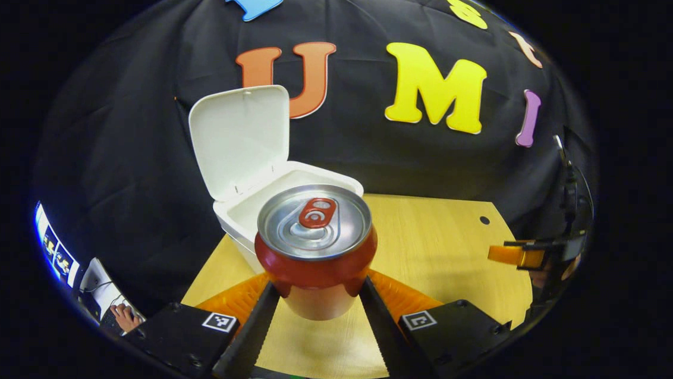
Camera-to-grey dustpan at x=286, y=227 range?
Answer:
I can't see the grey dustpan here.
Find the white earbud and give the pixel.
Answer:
The camera can't see the white earbud from here.
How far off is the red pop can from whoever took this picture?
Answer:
As far as I can tell, the red pop can is 7.0 cm from the camera.
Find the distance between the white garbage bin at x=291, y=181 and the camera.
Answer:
From the viewpoint of this photo, the white garbage bin at x=291, y=181 is 37.9 cm away.
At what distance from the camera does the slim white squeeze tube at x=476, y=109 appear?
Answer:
I can't find the slim white squeeze tube in this picture.
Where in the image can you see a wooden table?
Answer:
x=436, y=249
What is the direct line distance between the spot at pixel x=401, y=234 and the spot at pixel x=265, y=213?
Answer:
A straight line from the spot at pixel x=401, y=234 to the spot at pixel x=265, y=213 would be 55.2 cm long.
